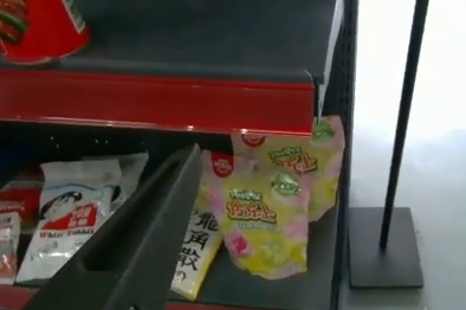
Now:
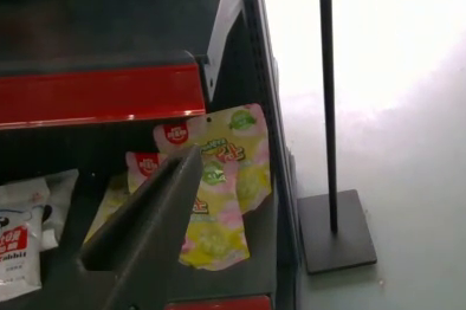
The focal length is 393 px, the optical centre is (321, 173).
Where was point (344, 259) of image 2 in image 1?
[390, 279]
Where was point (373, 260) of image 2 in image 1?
[419, 285]
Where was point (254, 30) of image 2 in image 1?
[347, 39]
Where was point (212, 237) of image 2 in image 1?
[273, 246]
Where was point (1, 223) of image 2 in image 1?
[75, 197]
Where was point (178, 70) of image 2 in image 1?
[292, 89]
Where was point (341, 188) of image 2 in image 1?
[396, 205]
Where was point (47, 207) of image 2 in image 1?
[117, 188]
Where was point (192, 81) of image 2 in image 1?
[305, 101]
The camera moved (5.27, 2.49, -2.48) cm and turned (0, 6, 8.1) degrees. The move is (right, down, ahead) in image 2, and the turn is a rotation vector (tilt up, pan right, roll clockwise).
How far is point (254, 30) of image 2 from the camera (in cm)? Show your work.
Same point in image 1: (347, 39)
Lens distortion: small
Corrected for the turn = (347, 39) rotated by (0, -6, -8.1) degrees = (287, 39)
Parallax in x = 287 - 254 = 33 px
Pixels from centre = 287 - 321 = -34 px
Depth = (focal length * move right - pixels from centre * move ahead) / parallax = (393 * 5.27 - (-34) * (-2.48)) / 33 = (2071.11 - 84.32) / 33 = 1986.79 / 33 = 60.2 cm
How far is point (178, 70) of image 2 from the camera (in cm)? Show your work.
Same point in image 1: (292, 89)
Lens distortion: small
Corrected for the turn = (292, 89) rotated by (0, -6, -8.1) degrees = (238, 96)
Parallax in x = 238 - 178 = 60 px
Pixels from centre = 238 - 321 = -83 px
Depth = (focal length * move right - pixels from centre * move ahead) / parallax = (393 * 5.27 - (-83) * (-2.48)) / 60 = (2071.11 - 205.84) / 60 = 1865.27 / 60 = 31.1 cm
